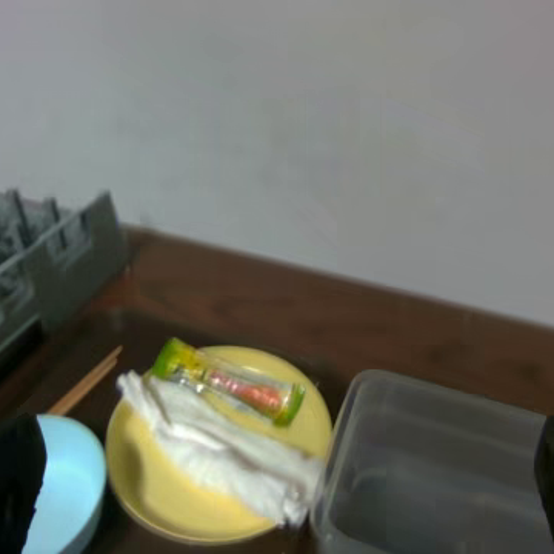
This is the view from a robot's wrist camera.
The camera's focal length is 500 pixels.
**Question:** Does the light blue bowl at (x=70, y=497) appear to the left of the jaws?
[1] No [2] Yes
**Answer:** [2]

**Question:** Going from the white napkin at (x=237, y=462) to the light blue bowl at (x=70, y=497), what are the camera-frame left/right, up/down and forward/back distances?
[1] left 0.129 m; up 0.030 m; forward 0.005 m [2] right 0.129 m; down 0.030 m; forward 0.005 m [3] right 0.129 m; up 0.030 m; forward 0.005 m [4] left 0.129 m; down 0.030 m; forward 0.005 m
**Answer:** [4]

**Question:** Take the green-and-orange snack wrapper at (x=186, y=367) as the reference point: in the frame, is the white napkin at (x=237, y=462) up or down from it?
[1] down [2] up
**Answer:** [1]

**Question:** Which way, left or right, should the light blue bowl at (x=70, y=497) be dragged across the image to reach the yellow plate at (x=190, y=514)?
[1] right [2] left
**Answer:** [1]

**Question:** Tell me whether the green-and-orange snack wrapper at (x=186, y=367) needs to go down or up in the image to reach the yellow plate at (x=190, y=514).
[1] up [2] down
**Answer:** [2]

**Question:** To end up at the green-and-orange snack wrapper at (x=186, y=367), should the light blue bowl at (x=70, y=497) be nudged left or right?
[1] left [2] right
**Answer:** [2]

